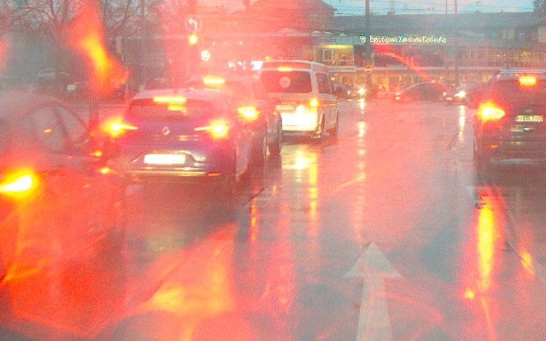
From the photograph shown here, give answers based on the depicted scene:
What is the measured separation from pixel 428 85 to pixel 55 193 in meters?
12.8

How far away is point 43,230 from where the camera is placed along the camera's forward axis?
718 centimetres

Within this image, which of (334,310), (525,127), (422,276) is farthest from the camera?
(525,127)

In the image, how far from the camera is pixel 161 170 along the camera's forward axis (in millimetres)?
14421

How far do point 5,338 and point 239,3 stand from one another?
108ft

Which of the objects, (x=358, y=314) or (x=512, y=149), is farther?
(x=512, y=149)

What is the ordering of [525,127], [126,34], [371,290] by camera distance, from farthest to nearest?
[126,34]
[525,127]
[371,290]

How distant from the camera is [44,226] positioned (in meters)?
7.18

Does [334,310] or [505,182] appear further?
[505,182]

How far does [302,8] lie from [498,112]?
68.3 ft

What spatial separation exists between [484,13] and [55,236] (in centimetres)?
1331

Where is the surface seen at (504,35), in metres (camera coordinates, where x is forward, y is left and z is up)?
(19.01, -4.20, 2.33)

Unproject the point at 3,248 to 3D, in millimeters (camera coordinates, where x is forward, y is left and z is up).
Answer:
(7016, 1678, -456)

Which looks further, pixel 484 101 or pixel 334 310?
pixel 484 101

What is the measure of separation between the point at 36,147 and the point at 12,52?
666 millimetres

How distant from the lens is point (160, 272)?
567 inches

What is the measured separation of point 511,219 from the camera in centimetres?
1907

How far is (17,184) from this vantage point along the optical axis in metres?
7.11

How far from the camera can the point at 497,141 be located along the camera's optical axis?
19.0m

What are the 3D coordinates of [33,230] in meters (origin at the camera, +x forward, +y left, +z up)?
(7.11, 1.52, -0.36)

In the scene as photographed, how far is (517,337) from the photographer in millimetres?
18999

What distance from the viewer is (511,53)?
18935 millimetres

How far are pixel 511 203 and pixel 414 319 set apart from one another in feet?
39.8
